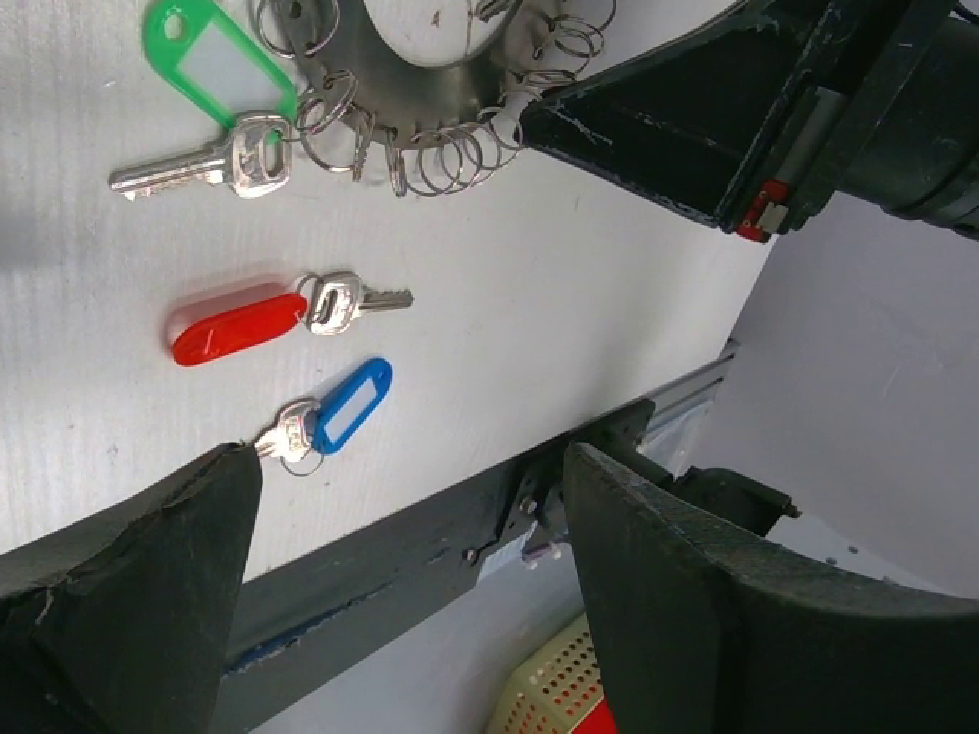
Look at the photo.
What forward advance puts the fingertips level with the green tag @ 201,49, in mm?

approx. 79mm

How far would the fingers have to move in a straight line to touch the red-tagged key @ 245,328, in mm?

approx. 83mm

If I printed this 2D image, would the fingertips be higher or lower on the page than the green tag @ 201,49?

lower

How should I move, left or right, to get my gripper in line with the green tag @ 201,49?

left

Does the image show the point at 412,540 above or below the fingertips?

below

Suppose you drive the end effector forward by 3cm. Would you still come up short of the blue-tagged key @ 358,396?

yes

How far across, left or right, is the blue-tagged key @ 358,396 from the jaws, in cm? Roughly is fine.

left: 2cm

